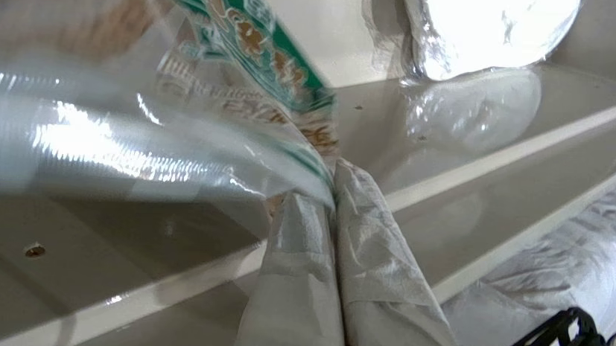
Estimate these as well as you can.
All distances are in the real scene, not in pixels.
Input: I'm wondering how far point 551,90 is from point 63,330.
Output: About 50.0 centimetres.
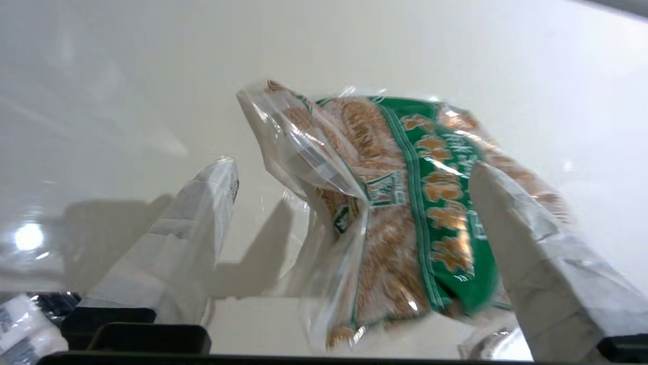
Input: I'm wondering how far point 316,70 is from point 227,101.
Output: About 8.3 centimetres.
